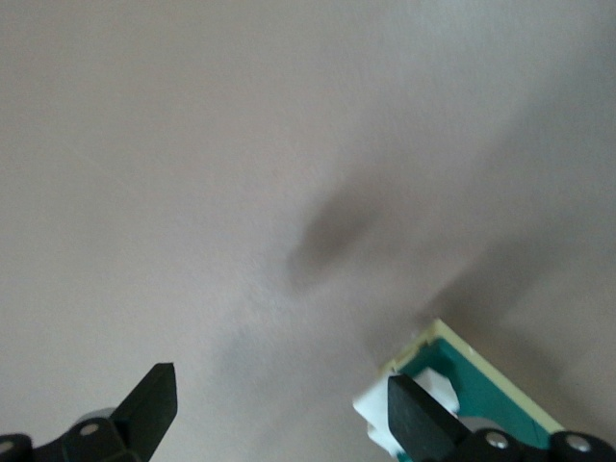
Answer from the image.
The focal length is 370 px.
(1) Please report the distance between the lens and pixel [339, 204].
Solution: Looks like 17.8 centimetres.
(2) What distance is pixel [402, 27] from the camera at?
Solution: Close to 15.1 centimetres.
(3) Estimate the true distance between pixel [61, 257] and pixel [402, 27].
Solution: ~24.5 centimetres
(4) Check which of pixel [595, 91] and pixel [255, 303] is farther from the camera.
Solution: It's pixel [255, 303].
